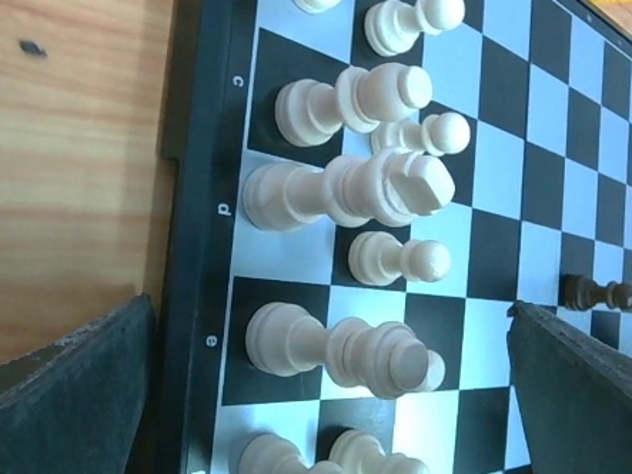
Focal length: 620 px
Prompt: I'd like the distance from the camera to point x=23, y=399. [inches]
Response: Around 3.4 in.

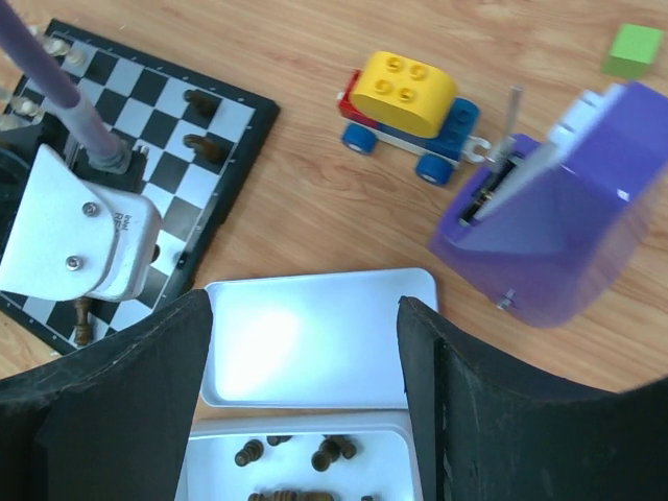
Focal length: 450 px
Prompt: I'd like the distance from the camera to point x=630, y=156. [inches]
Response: Around 5.4 in.

